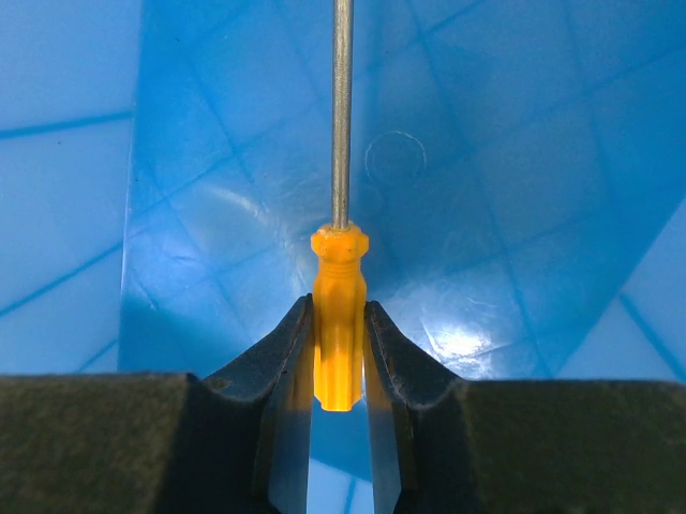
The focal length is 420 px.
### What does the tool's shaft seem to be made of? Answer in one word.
Metal

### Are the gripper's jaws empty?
No, they are holding an orange handle.

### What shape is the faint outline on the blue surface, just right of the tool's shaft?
A circle

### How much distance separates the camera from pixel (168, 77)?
About 14.3 cm.

